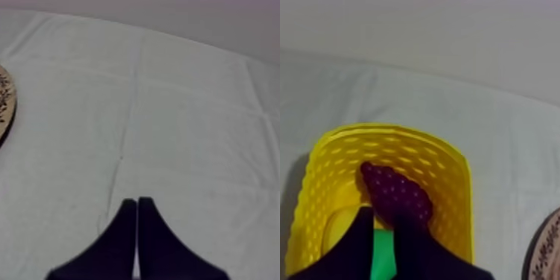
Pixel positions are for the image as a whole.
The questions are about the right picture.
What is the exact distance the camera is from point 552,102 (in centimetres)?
62.0

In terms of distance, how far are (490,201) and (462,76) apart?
275mm

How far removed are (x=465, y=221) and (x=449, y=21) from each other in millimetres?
355

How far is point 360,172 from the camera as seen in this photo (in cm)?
41.3

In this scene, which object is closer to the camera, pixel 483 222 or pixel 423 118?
pixel 483 222

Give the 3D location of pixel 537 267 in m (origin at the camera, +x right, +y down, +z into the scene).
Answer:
(0.190, 0.195, 0.392)

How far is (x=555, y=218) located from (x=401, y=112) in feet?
1.102

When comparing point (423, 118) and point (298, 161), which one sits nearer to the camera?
point (298, 161)

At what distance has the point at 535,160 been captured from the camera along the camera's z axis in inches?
20.09

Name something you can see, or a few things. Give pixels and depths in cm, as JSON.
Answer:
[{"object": "plain pale wall", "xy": [463, 45], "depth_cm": 53.9}]

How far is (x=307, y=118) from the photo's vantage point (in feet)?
1.556

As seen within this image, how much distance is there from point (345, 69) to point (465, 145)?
11.04 inches

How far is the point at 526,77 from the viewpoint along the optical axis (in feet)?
1.909

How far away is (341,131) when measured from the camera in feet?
1.149

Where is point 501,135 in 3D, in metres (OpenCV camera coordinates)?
(0.155, -0.009, 0.531)

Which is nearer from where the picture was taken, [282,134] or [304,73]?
[282,134]

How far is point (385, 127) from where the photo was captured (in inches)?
14.40

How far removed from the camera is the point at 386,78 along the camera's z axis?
0.565 m
